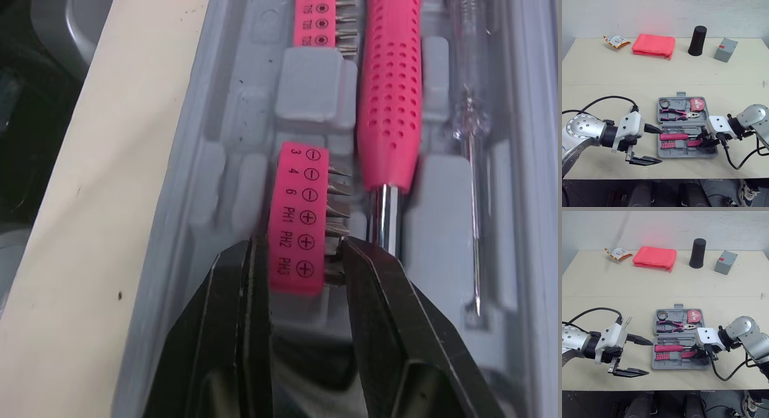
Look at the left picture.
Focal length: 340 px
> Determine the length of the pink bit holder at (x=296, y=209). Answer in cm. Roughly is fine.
I'd say 5 cm.
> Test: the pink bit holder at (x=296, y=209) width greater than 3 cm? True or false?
false
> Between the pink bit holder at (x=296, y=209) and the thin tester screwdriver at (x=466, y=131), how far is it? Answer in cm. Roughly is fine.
Roughly 7 cm in a straight line.
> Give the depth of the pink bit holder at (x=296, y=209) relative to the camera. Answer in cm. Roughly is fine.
Roughly 10 cm.
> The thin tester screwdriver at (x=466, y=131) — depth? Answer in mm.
I'd estimate 121 mm.
